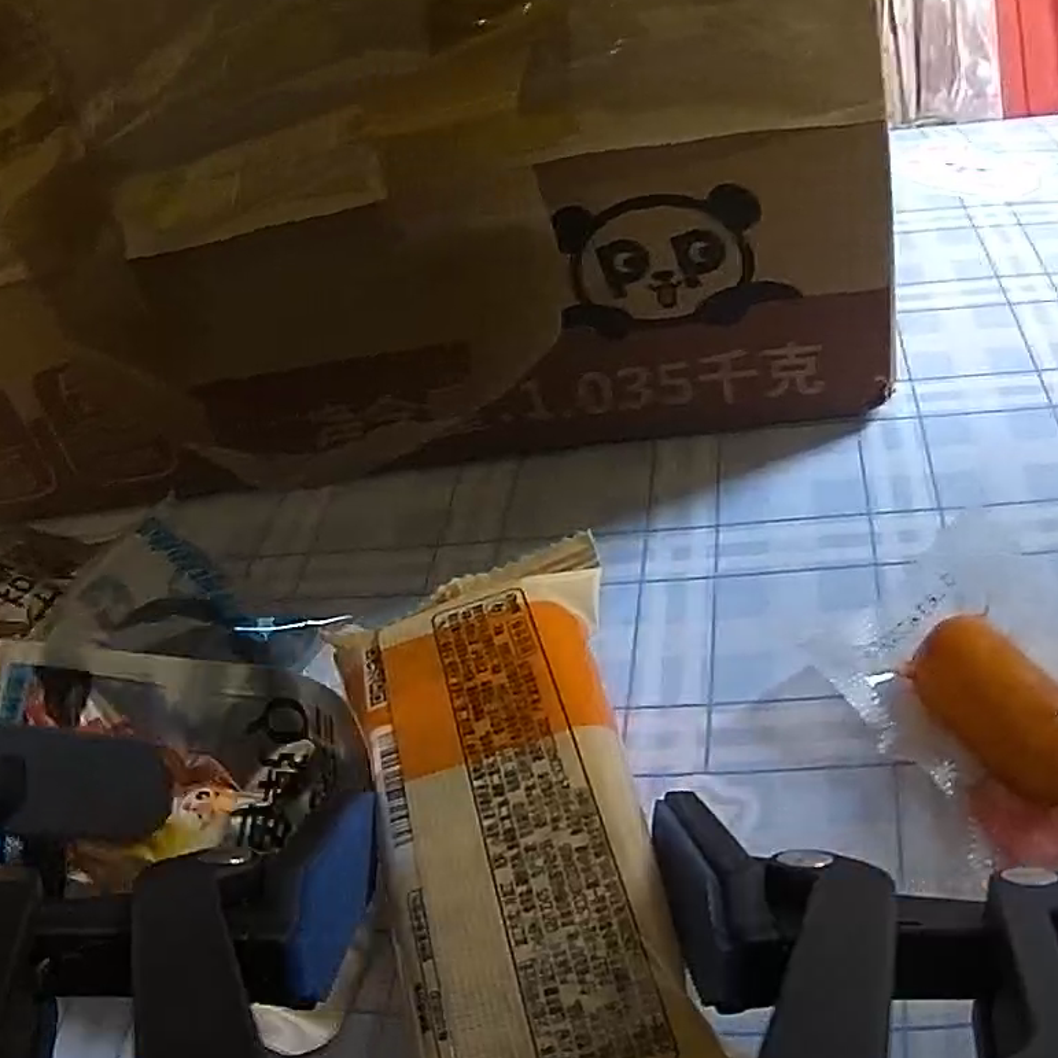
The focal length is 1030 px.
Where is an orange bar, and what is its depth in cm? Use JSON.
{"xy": [519, 818], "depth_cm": 13.0}
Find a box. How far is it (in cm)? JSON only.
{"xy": [299, 132], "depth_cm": 20.5}
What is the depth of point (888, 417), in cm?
24.4
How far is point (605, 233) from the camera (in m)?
0.217
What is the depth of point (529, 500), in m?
0.255
